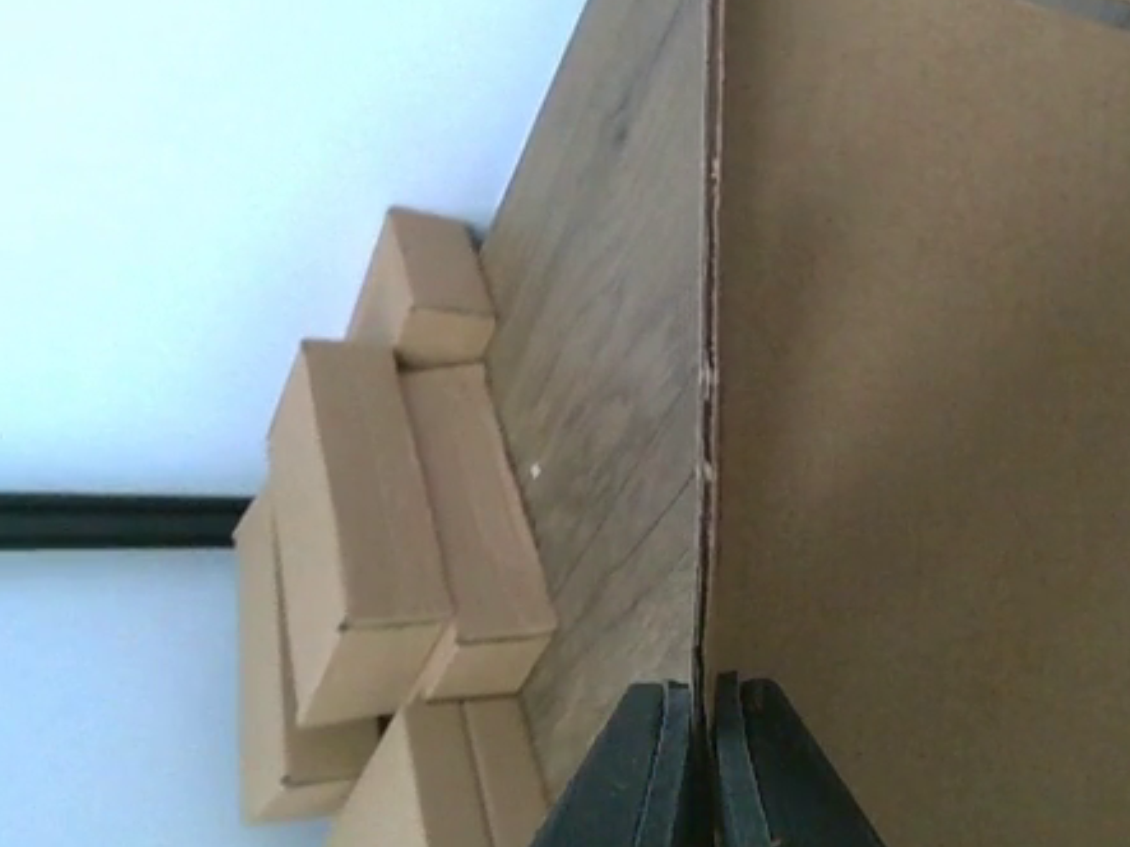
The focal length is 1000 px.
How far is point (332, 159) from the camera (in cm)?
57.6
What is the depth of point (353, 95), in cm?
55.2
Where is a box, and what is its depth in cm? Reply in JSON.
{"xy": [363, 577], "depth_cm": 46.5}
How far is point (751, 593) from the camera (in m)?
0.11
